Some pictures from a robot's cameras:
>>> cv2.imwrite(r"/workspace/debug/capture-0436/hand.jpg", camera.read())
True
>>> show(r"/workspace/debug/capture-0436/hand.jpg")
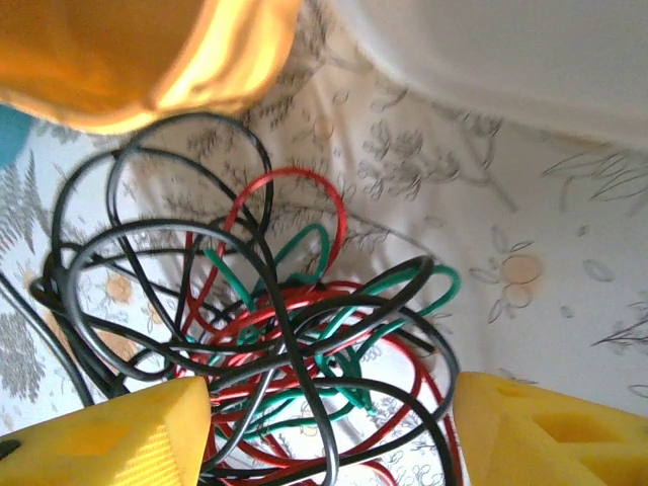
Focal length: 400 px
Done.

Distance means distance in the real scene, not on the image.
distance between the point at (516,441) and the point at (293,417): 13.9 cm
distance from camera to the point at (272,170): 16.8 cm
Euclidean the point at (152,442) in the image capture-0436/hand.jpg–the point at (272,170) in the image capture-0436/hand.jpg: 12.1 cm
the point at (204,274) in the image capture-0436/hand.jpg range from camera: 19.5 cm
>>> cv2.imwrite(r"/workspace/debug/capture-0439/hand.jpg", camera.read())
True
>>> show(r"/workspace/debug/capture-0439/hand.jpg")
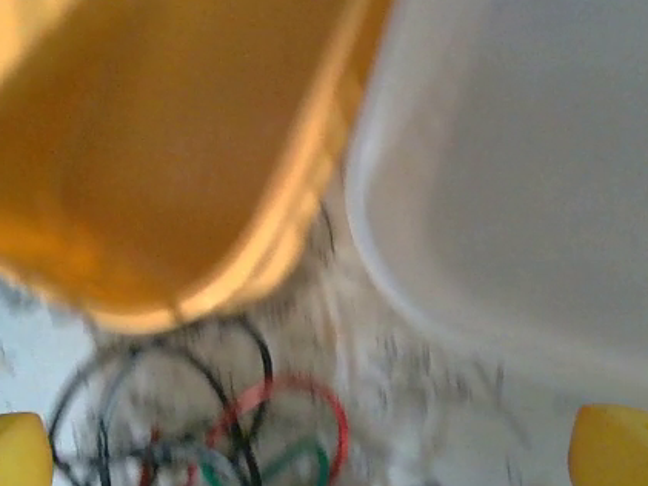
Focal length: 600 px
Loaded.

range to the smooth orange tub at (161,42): 28.6 cm
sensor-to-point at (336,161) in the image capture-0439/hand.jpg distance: 24.7 cm
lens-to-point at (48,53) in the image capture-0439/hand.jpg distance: 26.7 cm
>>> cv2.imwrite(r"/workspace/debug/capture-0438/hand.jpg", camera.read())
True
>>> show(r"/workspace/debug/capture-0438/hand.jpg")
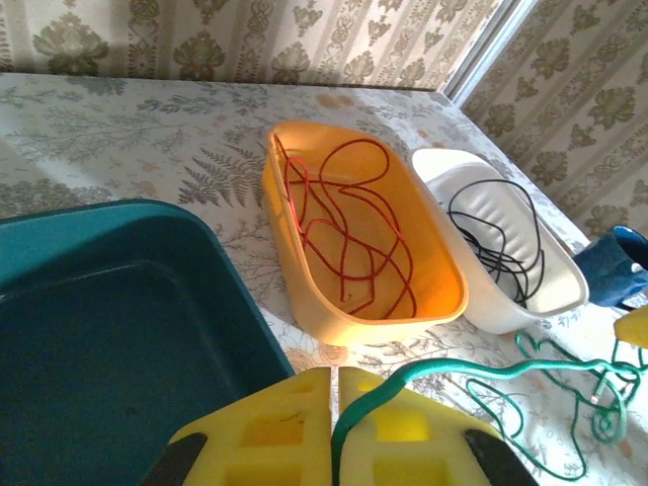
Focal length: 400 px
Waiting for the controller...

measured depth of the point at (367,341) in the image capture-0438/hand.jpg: 33.5 cm
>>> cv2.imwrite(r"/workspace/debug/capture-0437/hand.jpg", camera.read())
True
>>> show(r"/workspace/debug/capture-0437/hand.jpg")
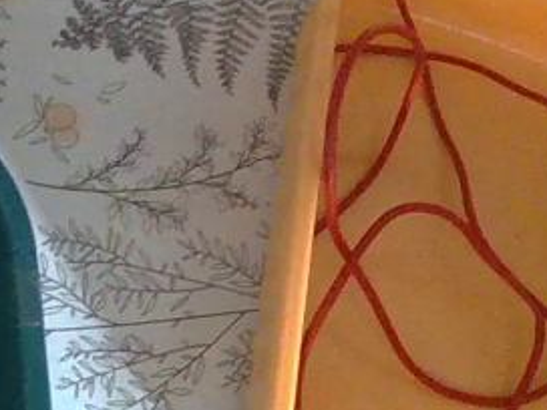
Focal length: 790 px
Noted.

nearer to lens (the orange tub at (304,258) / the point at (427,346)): The orange tub at (304,258)
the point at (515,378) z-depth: 28.2 cm
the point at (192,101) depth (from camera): 27.9 cm
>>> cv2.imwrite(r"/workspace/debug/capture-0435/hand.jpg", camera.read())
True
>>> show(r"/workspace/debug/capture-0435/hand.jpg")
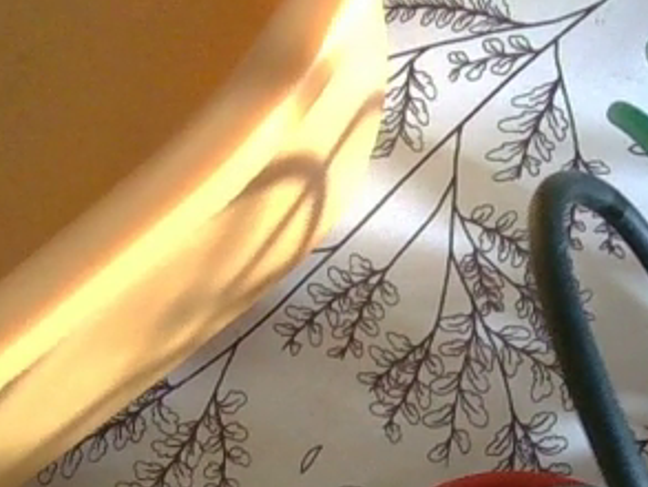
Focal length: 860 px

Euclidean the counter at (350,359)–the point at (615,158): 5.0 cm
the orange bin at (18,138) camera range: 14.7 cm
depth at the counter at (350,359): 12.9 cm
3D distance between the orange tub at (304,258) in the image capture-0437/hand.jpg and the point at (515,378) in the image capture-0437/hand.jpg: 12.0 cm
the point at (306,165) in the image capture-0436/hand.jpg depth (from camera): 16.7 cm
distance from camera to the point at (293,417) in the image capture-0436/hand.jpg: 18.6 cm
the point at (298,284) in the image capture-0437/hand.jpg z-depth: 20.0 cm
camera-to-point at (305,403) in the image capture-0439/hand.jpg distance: 23.1 cm
